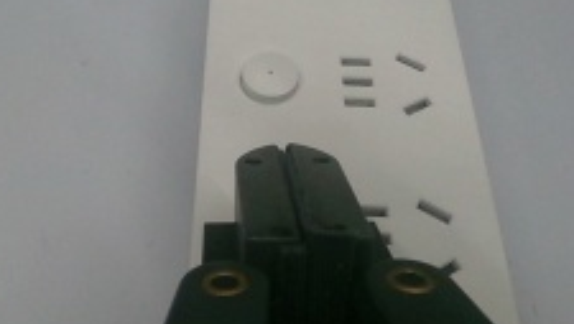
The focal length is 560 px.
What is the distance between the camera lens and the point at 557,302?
0.155 m

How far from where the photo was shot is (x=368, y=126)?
0.445ft

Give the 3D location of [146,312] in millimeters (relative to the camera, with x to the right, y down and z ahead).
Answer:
(-36, 38, 138)

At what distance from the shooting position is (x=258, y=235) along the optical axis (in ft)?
0.244

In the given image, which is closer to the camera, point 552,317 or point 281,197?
point 281,197

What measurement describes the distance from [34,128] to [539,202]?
5.92 inches

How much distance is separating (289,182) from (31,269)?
0.285 feet

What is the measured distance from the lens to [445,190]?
130 mm

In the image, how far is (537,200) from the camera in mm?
170

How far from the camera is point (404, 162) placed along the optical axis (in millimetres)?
132

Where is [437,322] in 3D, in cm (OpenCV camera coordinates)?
(1.7, 1.8, 6.5)

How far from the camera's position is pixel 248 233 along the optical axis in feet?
0.246

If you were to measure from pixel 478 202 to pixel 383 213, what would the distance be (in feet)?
0.070

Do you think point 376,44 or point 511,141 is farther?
point 511,141

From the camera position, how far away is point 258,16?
0.489ft

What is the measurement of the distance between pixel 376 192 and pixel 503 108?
80 millimetres

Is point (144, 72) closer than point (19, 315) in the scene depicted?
No

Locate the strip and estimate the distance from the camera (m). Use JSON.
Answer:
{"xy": [345, 16], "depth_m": 0.152}
